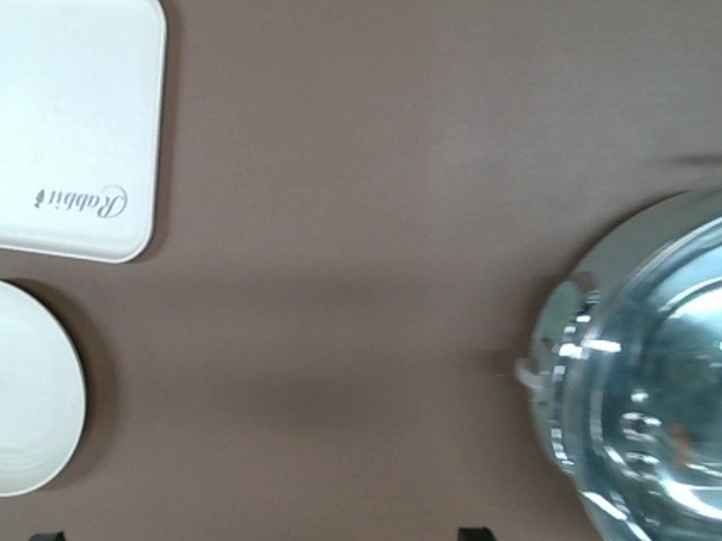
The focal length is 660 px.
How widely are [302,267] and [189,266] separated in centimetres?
9.5

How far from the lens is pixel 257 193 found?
0.515 metres

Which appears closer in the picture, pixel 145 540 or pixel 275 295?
pixel 275 295

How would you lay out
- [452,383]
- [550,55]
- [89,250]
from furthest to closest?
[89,250] > [452,383] > [550,55]

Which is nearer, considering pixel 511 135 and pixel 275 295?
pixel 511 135

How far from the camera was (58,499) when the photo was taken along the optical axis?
57.1 centimetres

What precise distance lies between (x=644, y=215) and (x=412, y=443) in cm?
23.2

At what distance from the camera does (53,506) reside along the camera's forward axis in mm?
572

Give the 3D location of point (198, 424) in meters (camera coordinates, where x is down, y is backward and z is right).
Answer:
(0.130, -0.541, -0.137)

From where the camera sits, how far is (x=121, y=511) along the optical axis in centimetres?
56.1

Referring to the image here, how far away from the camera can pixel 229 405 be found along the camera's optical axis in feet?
1.755

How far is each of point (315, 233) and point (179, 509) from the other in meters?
0.268

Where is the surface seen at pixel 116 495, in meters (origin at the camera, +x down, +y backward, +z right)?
(0.201, -0.560, -0.217)

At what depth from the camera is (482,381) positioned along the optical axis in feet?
1.638

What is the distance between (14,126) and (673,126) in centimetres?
50.8

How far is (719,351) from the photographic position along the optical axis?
427 millimetres

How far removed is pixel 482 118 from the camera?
1.584ft

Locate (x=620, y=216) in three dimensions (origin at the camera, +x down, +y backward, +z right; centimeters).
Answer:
(-3.7, -47.3, 17.9)

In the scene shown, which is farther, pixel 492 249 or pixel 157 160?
pixel 157 160

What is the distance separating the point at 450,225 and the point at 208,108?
209 millimetres

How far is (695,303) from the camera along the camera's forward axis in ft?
1.403

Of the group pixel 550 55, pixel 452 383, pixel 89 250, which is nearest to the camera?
pixel 550 55

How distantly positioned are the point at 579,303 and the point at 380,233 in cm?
16.7
